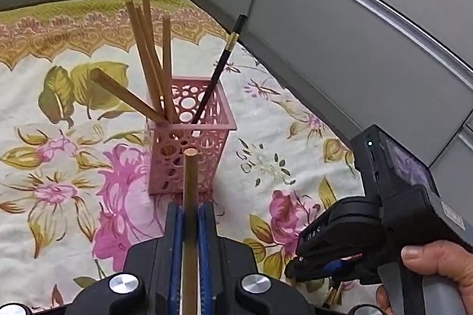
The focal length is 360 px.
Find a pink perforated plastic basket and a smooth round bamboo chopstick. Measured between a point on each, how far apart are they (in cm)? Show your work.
Pink perforated plastic basket: pixel (207, 135), depth: about 31.9 cm
Smooth round bamboo chopstick: pixel (191, 182), depth: about 12.4 cm
Gap in the image plane: about 1.8 cm
Depth gap = 31.9 - 12.4 = 19.5 cm
Straight-line distance = sqrt(gap in the image plane^2 + depth gap^2) = sqrt(1.8^2 + 19.5^2) = 19.6 cm
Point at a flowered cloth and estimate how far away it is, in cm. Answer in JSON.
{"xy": [6, 172], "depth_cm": 34.6}
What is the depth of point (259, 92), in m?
0.531
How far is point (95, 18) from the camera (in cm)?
59.4
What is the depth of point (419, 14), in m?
0.657
